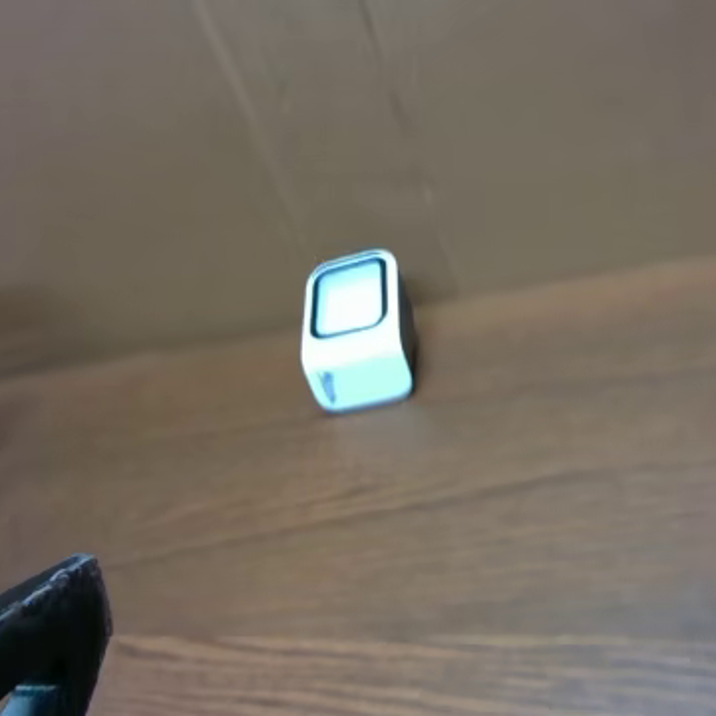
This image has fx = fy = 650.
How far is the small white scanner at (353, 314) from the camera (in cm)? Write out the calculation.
True span ≈ 14.2 cm
Edge pixels: (345, 257), (367, 407)
Span in the image = √((367 − 345)² + (407 − 257)²) = 152 px
Distance from the camera = focal length × true span / span in the image = 650 × 14.2 / 152 = 60.7 cm
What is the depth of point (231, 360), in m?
0.718
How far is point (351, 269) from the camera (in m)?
0.597
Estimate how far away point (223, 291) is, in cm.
73.6
